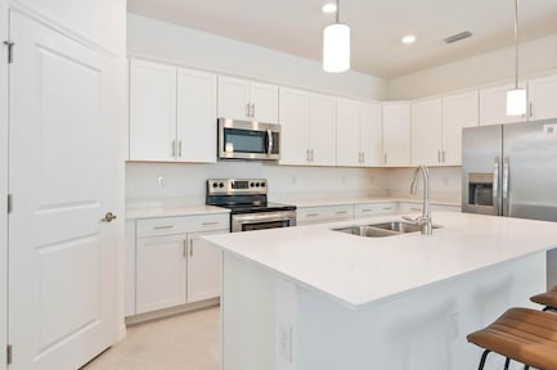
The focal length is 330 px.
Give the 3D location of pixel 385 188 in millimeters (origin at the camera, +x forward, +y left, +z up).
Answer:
(5332, -1698, -42)

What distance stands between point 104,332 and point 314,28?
3.28 meters

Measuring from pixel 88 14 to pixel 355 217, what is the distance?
334 centimetres

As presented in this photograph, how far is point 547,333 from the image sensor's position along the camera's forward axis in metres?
1.27

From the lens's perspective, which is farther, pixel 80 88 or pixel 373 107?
pixel 373 107

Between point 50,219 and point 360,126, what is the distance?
3.70m

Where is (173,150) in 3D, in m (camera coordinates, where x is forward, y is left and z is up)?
(3.12, 0.99, 0.32)

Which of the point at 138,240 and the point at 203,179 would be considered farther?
the point at 203,179

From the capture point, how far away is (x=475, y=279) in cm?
177

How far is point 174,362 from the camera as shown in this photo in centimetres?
222

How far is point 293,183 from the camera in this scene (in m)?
4.32

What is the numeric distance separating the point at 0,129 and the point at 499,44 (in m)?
4.72

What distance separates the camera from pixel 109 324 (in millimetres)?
2352

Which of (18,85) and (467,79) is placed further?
(467,79)

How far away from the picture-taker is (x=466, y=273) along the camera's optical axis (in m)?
1.14

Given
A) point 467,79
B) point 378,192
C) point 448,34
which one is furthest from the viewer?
point 378,192

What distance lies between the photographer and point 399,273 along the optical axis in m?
1.14

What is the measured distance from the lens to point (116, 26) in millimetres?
2370

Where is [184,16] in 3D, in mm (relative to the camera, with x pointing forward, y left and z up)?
(3204, 916, 1652)

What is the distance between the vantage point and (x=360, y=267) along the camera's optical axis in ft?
3.91

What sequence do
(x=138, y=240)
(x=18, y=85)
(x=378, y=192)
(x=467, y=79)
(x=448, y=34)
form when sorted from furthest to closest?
1. (x=378, y=192)
2. (x=467, y=79)
3. (x=448, y=34)
4. (x=138, y=240)
5. (x=18, y=85)

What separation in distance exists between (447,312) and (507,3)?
282cm

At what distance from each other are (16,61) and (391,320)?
2169 mm
